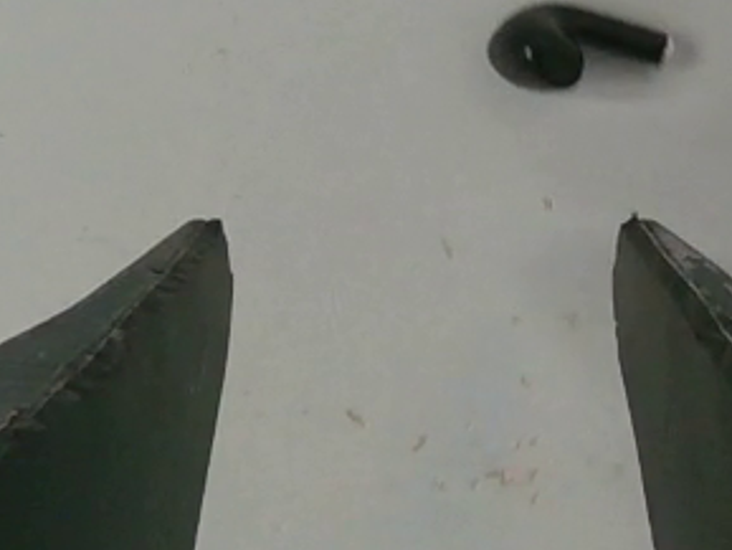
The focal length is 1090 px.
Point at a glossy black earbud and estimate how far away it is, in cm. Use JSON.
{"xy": [545, 39], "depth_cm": 18.5}
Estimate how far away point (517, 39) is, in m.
0.189
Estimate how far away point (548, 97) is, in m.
0.195
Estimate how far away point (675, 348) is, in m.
0.113
